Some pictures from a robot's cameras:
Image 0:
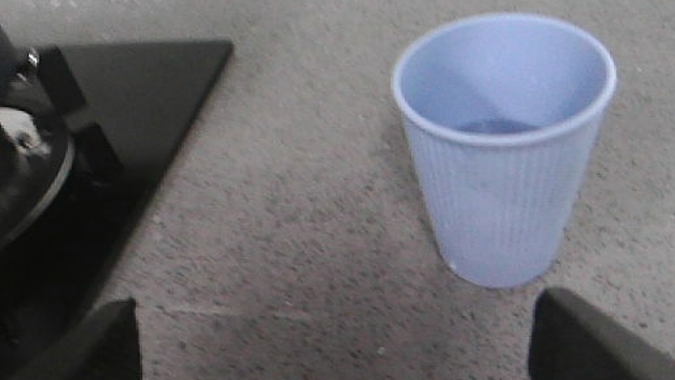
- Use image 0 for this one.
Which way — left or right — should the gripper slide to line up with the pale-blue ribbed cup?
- Right.
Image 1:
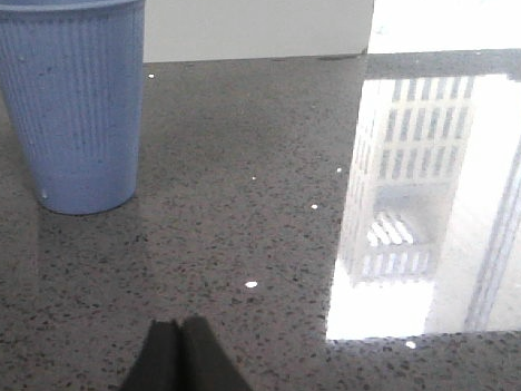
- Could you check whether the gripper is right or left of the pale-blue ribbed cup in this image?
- Right.
